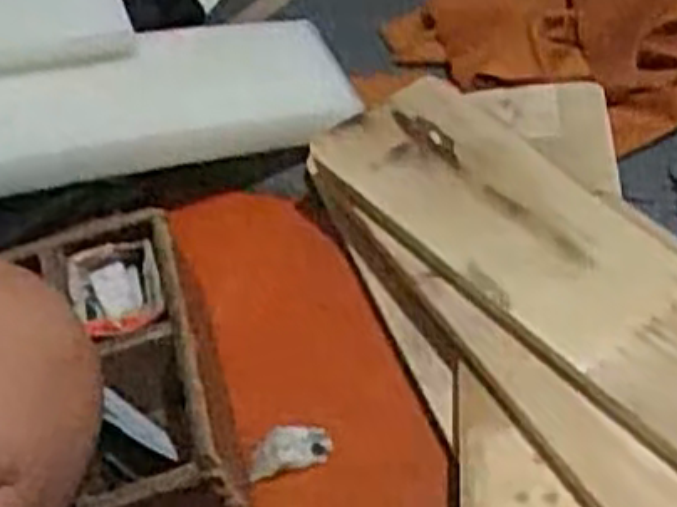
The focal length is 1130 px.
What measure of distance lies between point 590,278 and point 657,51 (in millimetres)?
301

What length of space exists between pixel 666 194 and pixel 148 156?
38.0 cm

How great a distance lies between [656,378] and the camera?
0.628m

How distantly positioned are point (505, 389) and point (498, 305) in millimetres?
54

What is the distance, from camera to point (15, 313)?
0.622 meters

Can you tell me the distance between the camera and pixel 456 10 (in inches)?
38.46

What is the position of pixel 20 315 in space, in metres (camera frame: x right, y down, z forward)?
(-0.157, 0.032, 0.623)

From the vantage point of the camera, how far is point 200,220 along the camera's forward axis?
2.910 feet

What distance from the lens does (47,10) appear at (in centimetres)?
89.3

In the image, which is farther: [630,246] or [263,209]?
[263,209]

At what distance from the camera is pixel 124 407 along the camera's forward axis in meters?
0.690

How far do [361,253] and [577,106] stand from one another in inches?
8.03

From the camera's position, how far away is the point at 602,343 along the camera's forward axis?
25.56 inches

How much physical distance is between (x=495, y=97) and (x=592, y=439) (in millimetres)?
324

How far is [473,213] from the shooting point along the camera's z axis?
2.461ft

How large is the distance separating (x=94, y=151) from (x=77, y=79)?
0.234 ft

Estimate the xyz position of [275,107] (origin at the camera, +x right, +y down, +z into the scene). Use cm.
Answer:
(-4.3, -11.1, 89.1)

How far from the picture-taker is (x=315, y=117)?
2.826 feet

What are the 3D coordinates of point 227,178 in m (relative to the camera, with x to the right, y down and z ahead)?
(-0.078, -0.056, 0.880)
